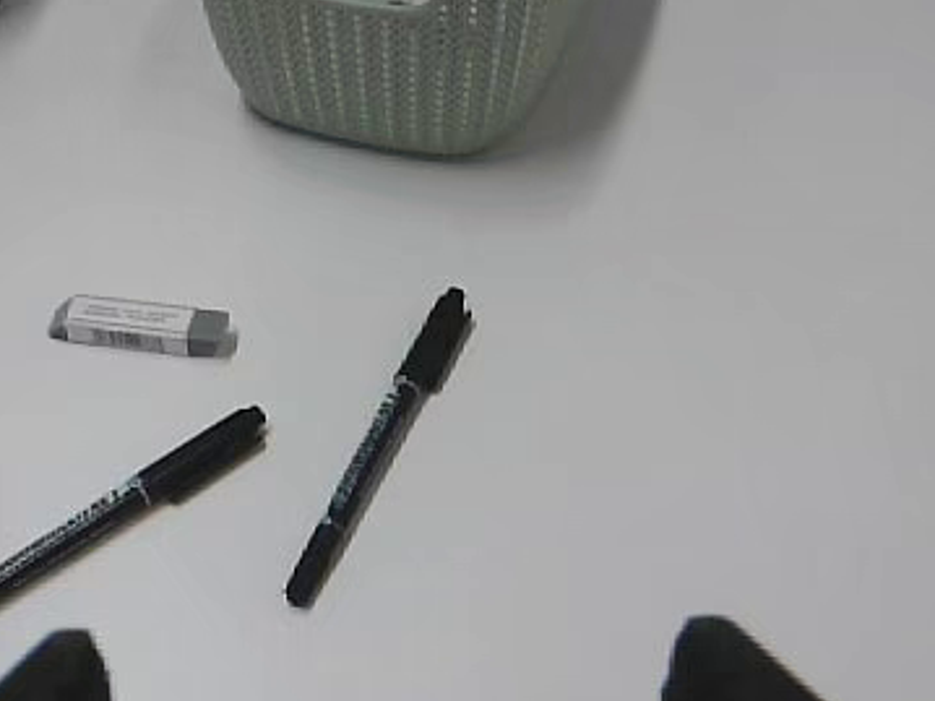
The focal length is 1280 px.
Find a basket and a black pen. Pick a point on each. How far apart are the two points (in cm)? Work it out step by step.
Basket: pixel (438, 76), depth: about 47.3 cm
Black pen: pixel (420, 376), depth: about 43.6 cm
Offset in the image plane: about 11.3 cm
Depth offset = 47.3 - 43.6 = 3.7 cm
Distance = sqrt(offset in the image plane^2 + depth offset^2) = sqrt(11.3^2 + 3.7^2) = 11.9 cm
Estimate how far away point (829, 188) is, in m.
0.51
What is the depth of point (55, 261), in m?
0.48
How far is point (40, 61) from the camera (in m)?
0.56
